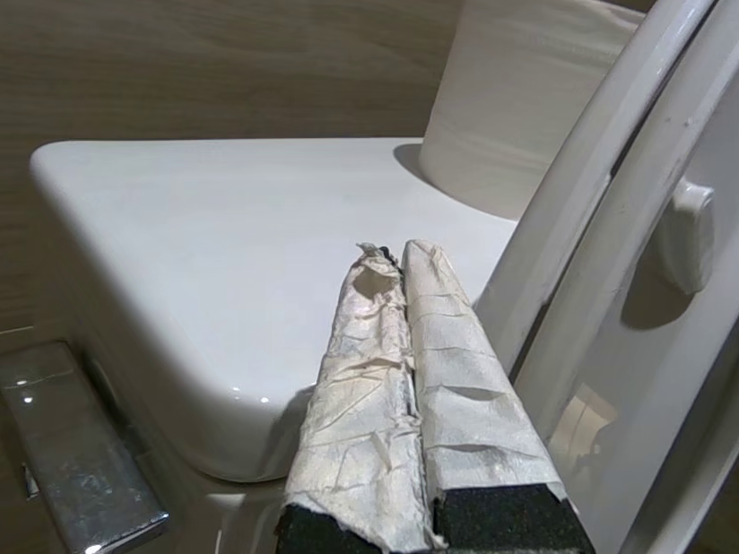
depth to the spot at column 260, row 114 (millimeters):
454
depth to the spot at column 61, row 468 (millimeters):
164
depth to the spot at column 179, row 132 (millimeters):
418
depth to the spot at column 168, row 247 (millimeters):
192
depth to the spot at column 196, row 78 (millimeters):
408
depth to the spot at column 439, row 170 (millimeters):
301
